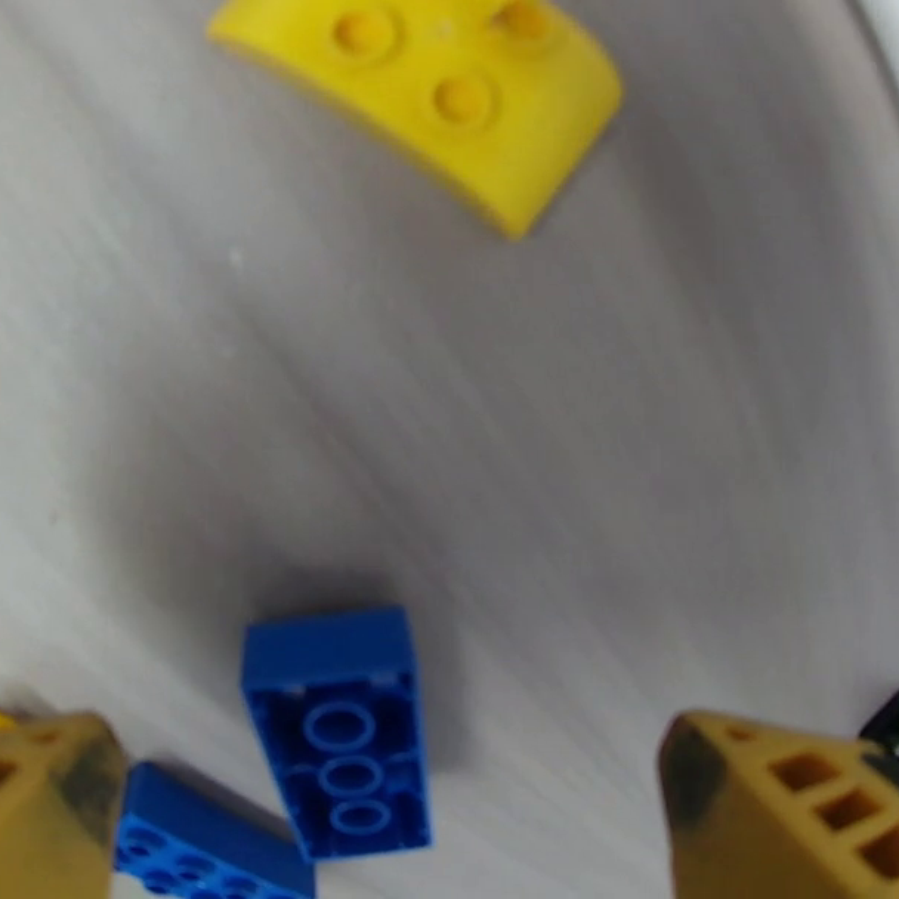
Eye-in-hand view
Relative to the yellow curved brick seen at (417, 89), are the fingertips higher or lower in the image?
Lower.
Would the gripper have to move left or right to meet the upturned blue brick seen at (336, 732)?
Left.
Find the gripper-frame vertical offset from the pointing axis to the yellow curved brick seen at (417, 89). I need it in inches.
Up by 3.7 inches.
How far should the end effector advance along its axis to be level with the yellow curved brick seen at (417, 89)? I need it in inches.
About 1.1 inches.
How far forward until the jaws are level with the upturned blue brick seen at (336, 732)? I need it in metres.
About 0.016 metres.
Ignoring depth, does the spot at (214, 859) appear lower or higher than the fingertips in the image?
Lower.
